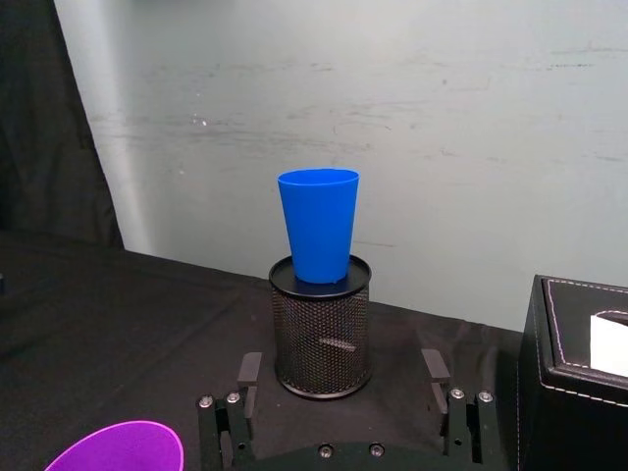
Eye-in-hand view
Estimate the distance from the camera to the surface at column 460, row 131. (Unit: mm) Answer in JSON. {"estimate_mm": 631}
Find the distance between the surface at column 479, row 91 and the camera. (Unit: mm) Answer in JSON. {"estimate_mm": 602}
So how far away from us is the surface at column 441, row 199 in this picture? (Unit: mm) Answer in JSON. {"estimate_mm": 681}
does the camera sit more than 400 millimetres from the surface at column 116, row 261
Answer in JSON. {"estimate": true}
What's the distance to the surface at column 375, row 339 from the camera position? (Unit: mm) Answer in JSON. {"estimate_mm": 390}
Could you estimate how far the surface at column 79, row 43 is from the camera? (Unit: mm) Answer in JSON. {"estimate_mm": 903}
